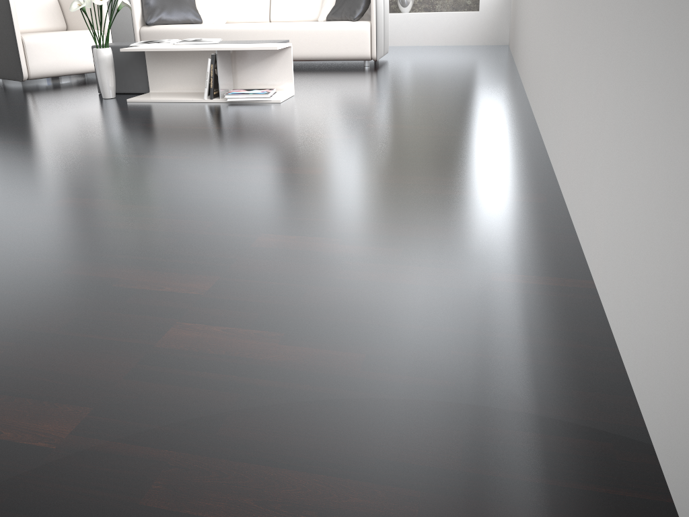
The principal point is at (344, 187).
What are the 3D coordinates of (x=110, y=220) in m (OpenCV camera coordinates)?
(-0.64, 0.09, 1.61)

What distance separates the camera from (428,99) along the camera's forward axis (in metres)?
3.37

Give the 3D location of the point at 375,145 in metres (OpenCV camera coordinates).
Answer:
(0.12, -0.16, 2.35)

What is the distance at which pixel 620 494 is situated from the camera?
2.24 feet

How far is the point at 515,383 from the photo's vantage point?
884 mm

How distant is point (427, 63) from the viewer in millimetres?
5254

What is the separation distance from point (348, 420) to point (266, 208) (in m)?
0.92

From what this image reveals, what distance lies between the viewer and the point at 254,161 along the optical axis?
217 centimetres

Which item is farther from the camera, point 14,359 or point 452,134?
point 452,134

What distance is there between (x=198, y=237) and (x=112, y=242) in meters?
0.21

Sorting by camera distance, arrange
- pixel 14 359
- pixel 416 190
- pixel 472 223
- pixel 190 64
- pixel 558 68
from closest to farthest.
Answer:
pixel 14 359
pixel 472 223
pixel 416 190
pixel 558 68
pixel 190 64

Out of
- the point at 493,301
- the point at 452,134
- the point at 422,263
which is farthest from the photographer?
the point at 452,134

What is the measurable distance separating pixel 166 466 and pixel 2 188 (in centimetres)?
151

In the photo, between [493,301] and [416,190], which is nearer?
[493,301]

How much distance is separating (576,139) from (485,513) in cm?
106

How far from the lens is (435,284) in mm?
1196

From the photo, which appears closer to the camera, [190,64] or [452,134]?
[452,134]

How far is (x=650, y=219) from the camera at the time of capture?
814mm

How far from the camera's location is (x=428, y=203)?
167 centimetres

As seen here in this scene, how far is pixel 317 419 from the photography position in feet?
2.69

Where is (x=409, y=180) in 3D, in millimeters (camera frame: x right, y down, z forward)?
(206, -21, 1884)

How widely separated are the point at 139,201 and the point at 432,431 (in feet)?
4.06

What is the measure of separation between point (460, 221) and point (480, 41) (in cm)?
598
